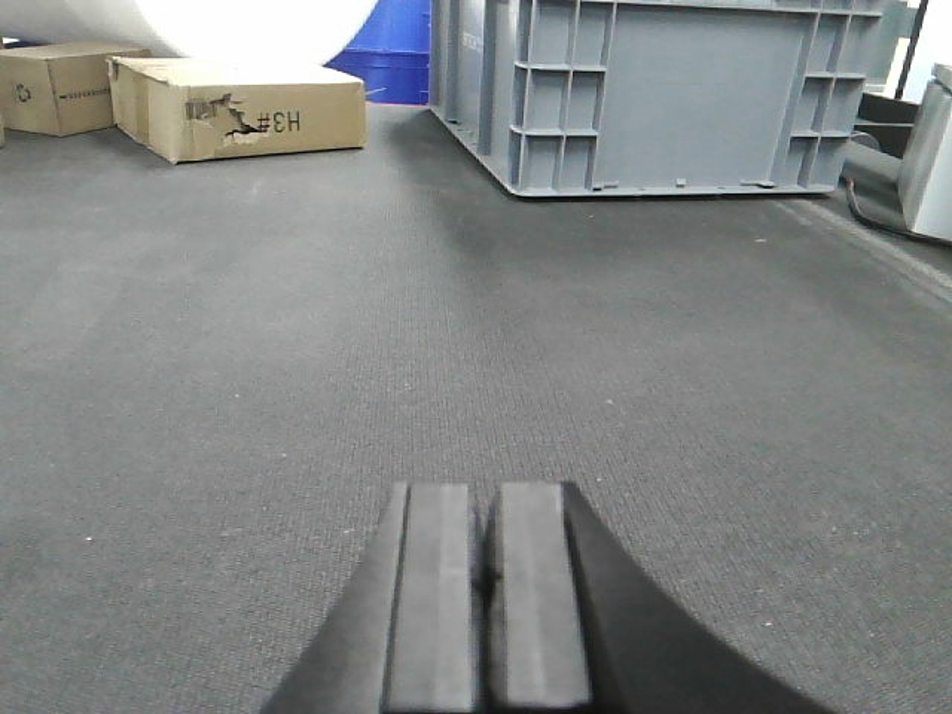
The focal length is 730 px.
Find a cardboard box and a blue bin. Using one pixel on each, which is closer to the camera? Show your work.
Cardboard box: pixel (194, 110), depth: about 85.7 cm
Blue bin: pixel (388, 52), depth: about 151.8 cm
Comparison: 85.7 < 151.8
Closer to the camera: cardboard box
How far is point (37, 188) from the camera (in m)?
0.756
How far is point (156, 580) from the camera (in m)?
0.297
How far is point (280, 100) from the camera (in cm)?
91.5
